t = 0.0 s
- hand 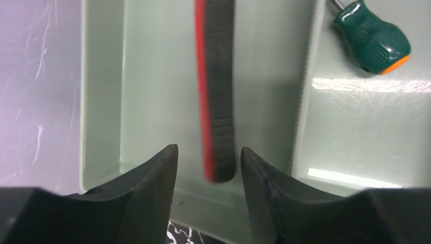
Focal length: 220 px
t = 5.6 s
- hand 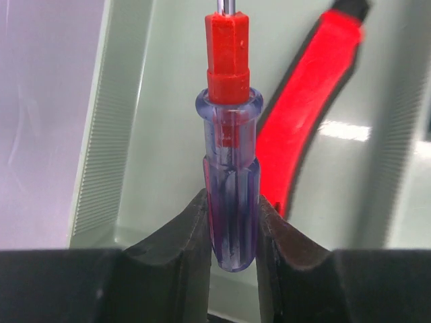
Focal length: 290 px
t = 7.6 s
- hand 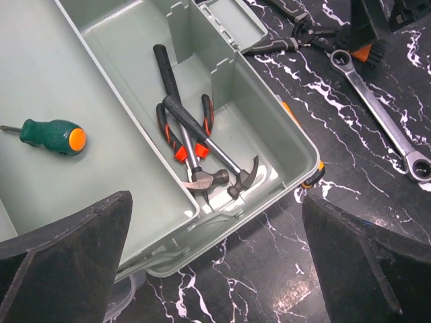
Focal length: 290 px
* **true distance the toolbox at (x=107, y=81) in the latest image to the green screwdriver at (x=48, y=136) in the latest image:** 7.8 cm
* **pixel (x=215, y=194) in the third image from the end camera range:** 18.7 cm
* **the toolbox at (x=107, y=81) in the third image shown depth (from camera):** 27.4 cm
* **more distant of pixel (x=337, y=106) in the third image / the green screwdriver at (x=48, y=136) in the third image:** pixel (x=337, y=106) in the third image
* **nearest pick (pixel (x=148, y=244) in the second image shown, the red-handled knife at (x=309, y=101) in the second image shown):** pixel (x=148, y=244) in the second image shown
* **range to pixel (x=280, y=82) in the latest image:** 45.0 cm
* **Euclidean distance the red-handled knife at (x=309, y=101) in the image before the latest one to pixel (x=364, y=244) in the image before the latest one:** 8.2 cm
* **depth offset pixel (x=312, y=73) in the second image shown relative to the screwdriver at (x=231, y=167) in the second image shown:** 4.8 cm
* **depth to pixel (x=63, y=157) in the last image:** 29.7 cm
